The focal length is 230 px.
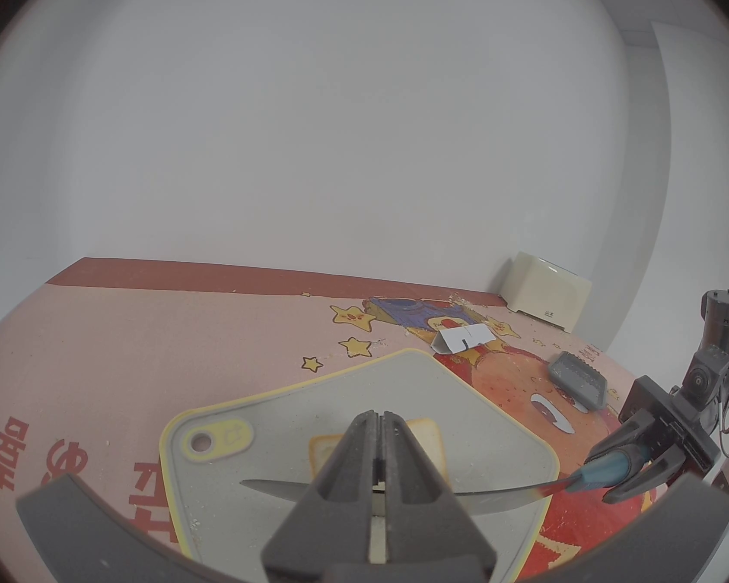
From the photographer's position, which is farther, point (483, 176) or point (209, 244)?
point (483, 176)

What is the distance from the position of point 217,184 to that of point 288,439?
0.380 m

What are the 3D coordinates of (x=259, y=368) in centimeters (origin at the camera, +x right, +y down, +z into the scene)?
(-9.1, 6.6, 18.1)

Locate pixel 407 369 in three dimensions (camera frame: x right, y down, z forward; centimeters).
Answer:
(4.4, 8.1, 22.3)

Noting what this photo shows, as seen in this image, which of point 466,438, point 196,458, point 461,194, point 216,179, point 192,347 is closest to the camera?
point 196,458

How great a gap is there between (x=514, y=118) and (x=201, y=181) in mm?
715

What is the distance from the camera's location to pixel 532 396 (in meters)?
0.216

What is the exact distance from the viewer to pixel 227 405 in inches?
5.29

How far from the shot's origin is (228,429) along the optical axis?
118 millimetres

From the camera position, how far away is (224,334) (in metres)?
0.207

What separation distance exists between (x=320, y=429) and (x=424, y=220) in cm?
44.5

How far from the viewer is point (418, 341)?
11.15 inches

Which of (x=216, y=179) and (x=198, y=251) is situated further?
(x=198, y=251)

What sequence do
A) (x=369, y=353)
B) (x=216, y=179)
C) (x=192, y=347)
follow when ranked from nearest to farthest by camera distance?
(x=192, y=347)
(x=369, y=353)
(x=216, y=179)

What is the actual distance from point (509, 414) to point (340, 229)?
386 millimetres

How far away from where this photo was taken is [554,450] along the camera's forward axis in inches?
5.58

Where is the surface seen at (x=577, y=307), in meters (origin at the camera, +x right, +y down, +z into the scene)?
(0.603, 0.039, 0.486)

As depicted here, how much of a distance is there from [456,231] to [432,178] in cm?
14.4

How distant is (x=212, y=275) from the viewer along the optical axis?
1.044ft

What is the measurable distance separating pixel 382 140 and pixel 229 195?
0.285 m

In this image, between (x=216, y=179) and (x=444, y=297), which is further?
(x=444, y=297)

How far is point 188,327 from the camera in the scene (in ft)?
0.649

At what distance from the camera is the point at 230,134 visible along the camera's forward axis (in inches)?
11.28
